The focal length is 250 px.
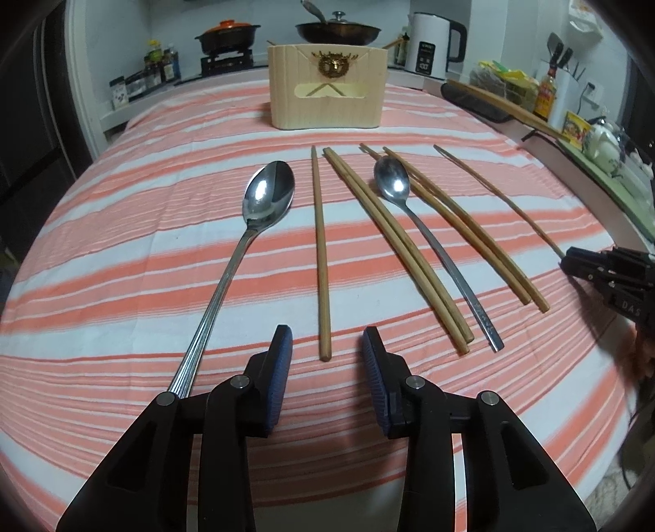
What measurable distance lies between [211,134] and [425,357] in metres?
0.364

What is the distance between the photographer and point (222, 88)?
471 mm

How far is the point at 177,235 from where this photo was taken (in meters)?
0.166

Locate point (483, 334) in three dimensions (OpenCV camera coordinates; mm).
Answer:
(91, 37, 121)

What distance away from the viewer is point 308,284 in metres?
0.142

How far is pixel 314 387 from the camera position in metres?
0.105

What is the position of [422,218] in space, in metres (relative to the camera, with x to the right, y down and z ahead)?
(0.075, -0.040, 0.183)

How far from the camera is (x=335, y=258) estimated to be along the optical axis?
0.154m

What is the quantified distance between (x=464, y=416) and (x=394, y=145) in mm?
288

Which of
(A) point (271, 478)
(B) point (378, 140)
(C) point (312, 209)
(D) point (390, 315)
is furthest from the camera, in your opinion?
(B) point (378, 140)

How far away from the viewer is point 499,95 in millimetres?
534

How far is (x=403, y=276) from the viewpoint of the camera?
14.7 cm

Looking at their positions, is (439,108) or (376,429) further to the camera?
(439,108)

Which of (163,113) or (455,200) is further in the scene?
(163,113)

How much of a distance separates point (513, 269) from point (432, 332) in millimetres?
93

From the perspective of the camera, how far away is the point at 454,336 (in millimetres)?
119

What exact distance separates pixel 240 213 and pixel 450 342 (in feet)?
0.547
